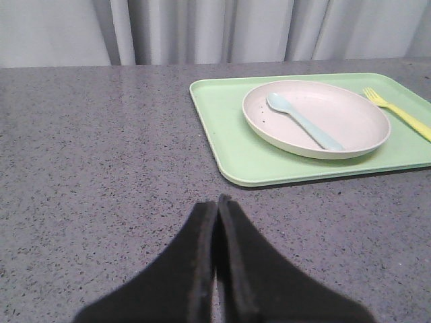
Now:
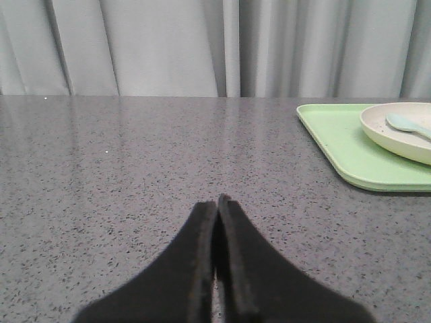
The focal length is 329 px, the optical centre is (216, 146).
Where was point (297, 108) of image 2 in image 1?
[190, 86]
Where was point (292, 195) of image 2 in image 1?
[180, 199]
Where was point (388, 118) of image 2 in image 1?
[268, 98]
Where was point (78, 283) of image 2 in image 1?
out of view
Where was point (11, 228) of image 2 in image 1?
out of view
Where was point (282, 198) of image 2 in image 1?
[170, 205]
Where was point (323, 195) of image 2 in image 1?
[206, 196]
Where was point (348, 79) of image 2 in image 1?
[240, 44]
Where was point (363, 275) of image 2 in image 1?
hidden
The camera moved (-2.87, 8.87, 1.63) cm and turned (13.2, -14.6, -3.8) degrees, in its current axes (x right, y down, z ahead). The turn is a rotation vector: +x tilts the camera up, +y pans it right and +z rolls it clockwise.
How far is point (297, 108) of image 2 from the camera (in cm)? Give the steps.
Match in image 1: (190, 86)
Lens distortion: small
Corrected for the turn = (190, 86) rotated by (-13.2, 14.6, 3.8) degrees = (276, 164)
Parallax in y = 164 - 108 = 56 px
Pixels from centre = 164 - 146 = 18 px
Depth = (focal length × move down - pixels from centre × move ahead) / parallax = (329 × 8.87 - 18 × 1.63) / 56 = (2918.23 - 29.34) / 56 = 2888.89 / 56 = 51.6 cm
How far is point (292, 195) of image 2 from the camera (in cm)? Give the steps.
Match in image 1: (180, 199)
Lens distortion: small
Corrected for the turn = (180, 199) rotated by (-13.2, 14.6, 3.8) degrees = (259, 282)
Parallax in y = 282 - 195 = 87 px
Pixels from centre = 282 - 146 = 136 px
Depth = (focal length × move down - pixels from centre × move ahead) / parallax = (329 × 8.87 - 136 × 1.63) / 87 = (2918.23 - 221.68) / 87 = 2696.55 / 87 = 31.0 cm
